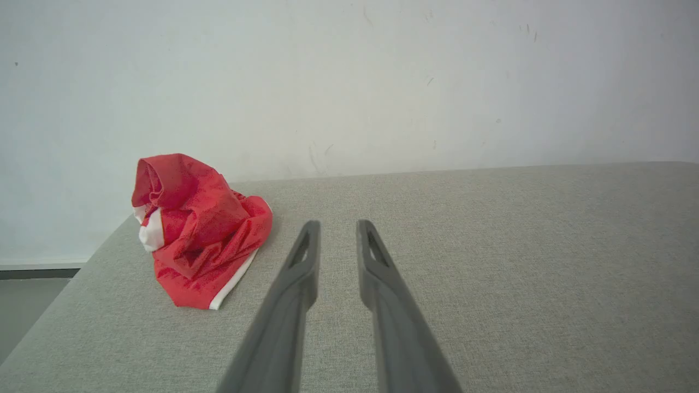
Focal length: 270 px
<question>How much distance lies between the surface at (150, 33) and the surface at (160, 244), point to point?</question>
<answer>Roughly 40.8 cm.</answer>
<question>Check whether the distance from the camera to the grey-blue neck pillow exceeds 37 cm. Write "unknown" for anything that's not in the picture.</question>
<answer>unknown</answer>
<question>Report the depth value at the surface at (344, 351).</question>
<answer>I'd estimate 21.3 cm.</answer>
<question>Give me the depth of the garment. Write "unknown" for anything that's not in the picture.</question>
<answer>Around 24.4 cm.</answer>
